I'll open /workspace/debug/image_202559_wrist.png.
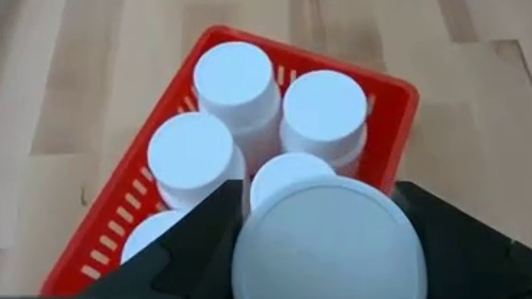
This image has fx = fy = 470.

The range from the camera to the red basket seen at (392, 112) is 21.7cm.
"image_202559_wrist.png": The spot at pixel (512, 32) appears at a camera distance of 29.5cm.
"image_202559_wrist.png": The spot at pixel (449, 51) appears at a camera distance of 29.2cm.
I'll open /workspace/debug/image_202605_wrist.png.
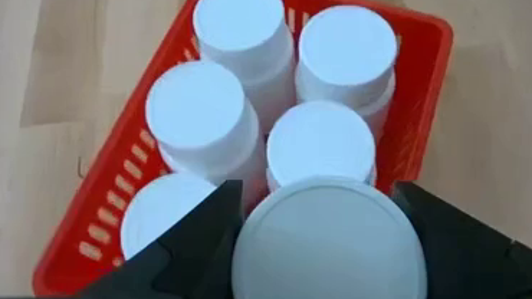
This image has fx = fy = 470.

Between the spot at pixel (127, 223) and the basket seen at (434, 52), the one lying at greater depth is the basket seen at (434, 52).
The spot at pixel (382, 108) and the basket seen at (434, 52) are 3.5cm apart.
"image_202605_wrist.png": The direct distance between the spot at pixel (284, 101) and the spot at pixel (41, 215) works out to 13.4cm.
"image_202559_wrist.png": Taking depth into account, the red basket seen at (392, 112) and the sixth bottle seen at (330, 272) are 14.8cm apart.
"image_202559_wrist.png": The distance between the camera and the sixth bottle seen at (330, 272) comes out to 8.3cm.
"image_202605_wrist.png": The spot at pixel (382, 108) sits 17.4cm from the camera.
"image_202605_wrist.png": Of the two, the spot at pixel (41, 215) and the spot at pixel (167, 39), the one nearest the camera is the spot at pixel (167, 39).
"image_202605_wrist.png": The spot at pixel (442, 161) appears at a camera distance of 22.1cm.
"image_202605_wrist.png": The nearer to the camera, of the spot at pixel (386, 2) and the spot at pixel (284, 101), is the spot at pixel (284, 101).
